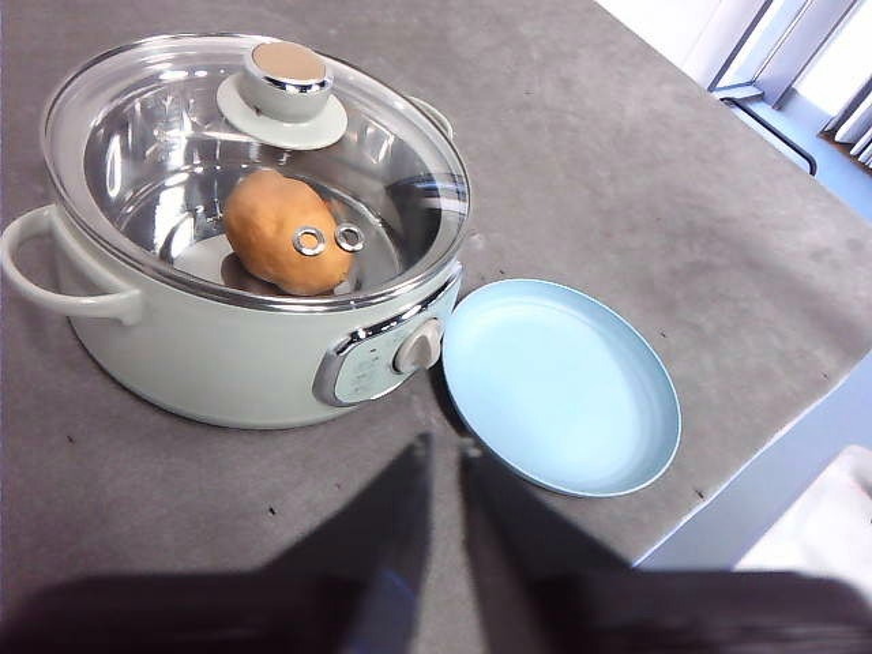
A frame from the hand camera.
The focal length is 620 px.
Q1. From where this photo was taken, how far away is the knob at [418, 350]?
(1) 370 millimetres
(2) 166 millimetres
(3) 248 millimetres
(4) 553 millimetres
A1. 1

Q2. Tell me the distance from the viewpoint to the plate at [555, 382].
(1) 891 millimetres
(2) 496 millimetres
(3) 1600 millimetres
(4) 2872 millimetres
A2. 2

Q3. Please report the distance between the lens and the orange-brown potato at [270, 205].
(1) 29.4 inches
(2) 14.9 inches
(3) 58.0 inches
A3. 2

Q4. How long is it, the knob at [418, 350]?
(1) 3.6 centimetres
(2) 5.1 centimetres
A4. 1

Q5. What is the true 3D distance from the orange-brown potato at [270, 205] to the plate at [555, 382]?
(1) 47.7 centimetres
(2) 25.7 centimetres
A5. 2

